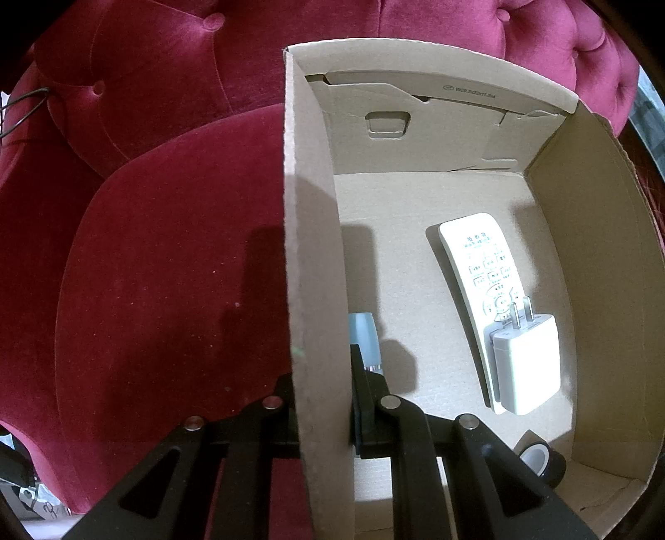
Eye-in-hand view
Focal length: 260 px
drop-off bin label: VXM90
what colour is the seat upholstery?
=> deep red
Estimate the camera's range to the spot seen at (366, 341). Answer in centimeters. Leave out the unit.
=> 13.9
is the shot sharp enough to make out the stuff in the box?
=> Yes, the items in the box are reasonably clear, though fine print is hard to read.
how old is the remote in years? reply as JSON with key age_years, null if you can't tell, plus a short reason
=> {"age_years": null, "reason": "can't tell the age from a photo"}
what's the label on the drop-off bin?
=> VXM90
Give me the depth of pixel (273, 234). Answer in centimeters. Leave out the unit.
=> 19.1
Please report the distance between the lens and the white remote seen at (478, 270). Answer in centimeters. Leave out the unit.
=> 14.0
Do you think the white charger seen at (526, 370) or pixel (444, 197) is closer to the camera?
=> white charger seen at (526, 370)
